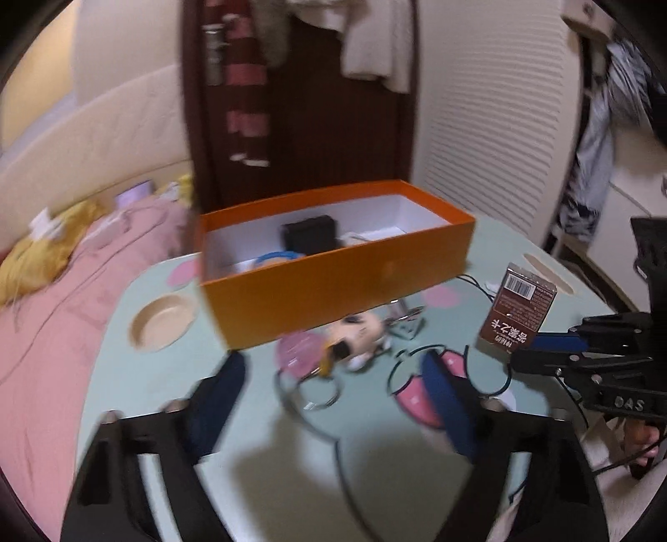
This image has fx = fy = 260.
more distant: pixel x=421, y=345 or pixel x=263, y=143: pixel x=263, y=143
camera range to pixel x=395, y=381 (centimeters): 16.1
pixel x=369, y=256 ↔ pixel x=263, y=143 distance (centimeters): 61.7
pixel x=250, y=318 camera range (centimeters): 16.8
pixel x=335, y=274–pixel x=250, y=318 distance (centimeters): 6.6
camera-to-pixel x=335, y=274 distance (centimeters): 17.5
sensor-to-pixel x=369, y=256 distance (centimeters): 17.8
real distance pixel x=395, y=381 to pixel x=421, y=345 (centimeters): 3.9
